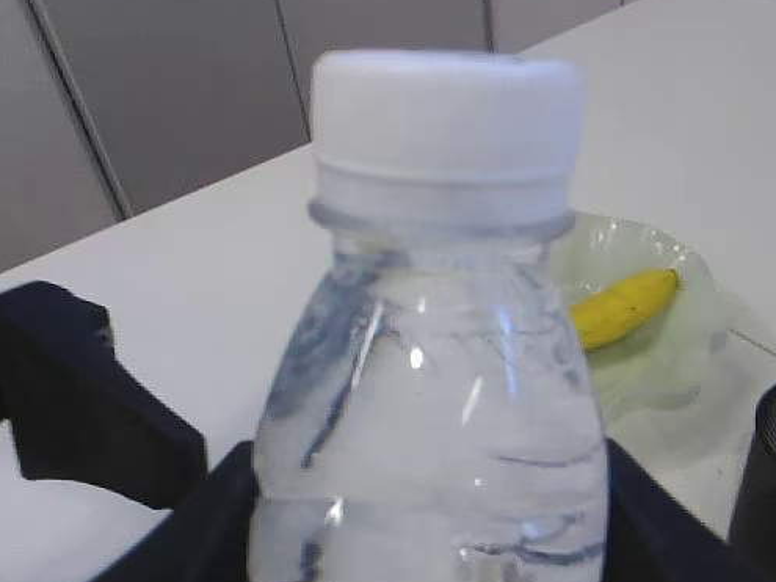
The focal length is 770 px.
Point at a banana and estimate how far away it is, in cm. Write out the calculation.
Position in the image: (618, 309)
Opposite edges: (617, 282), (638, 325)
Size in the image = √((638 − 617)² + (325 − 282)²) = 48 px
Real size ≈ 3.6 cm
Distance from the camera = focal length × real size ÷ size in the image = 770 × 3.6 ÷ 48 = 57.8 cm
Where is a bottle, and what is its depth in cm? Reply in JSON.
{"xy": [430, 521], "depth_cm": 9.4}
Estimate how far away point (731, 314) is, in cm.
61.4
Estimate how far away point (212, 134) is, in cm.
161.6
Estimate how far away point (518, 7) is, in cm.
171.1
